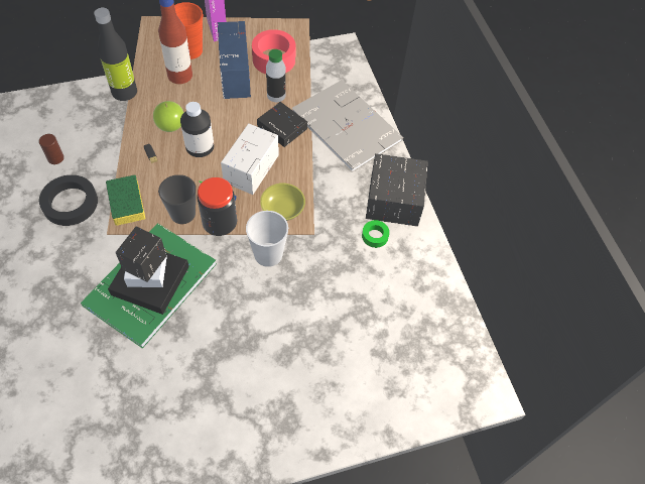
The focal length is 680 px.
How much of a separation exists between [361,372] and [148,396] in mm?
391

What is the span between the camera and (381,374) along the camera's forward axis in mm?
1280

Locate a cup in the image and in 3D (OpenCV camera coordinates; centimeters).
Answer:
(178,194), at (-29.9, -10.0, 142.7)

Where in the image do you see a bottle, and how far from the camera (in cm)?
(275, 77), 154.6 cm

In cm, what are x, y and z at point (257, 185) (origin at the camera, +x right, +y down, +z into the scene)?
(-14.0, -12.3, 147.7)

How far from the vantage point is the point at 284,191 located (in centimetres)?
146.9

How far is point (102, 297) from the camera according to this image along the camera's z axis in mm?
1316

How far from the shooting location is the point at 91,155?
151.3 cm

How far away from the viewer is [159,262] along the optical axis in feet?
4.201

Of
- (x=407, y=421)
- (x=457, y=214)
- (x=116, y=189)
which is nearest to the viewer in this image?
(x=407, y=421)

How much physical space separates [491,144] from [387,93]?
144.1 cm

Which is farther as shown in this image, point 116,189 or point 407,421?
point 116,189

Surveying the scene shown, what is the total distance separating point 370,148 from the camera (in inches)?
60.67

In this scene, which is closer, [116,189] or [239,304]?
[239,304]

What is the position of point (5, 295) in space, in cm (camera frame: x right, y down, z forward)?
(-61.5, 10.5, 132.9)

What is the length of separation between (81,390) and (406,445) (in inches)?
23.37

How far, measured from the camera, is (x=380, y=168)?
1433 mm

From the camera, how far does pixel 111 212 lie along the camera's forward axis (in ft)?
4.592

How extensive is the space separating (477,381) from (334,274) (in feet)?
1.135
